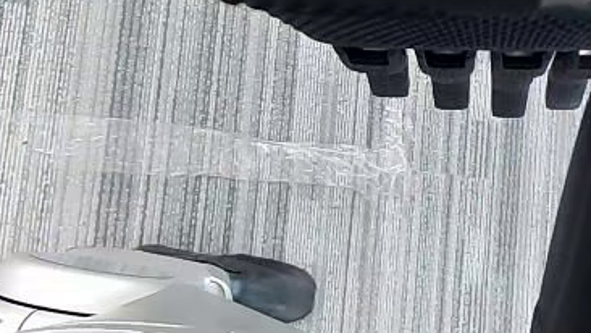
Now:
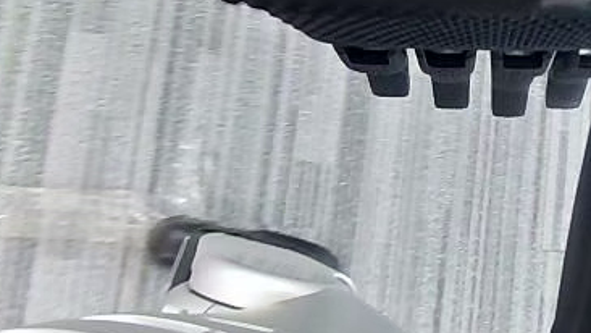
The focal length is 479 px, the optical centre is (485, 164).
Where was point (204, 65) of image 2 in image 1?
hidden
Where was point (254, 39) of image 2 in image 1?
hidden
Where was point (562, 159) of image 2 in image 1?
out of view
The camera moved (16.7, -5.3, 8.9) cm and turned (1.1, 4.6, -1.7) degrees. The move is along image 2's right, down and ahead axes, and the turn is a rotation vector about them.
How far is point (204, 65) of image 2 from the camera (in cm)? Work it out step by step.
In image 1: hidden, so can't triangulate
Depth ≈ 54.2 cm
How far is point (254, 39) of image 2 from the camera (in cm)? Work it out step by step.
In image 1: hidden, so can't triangulate
Depth ≈ 56.3 cm
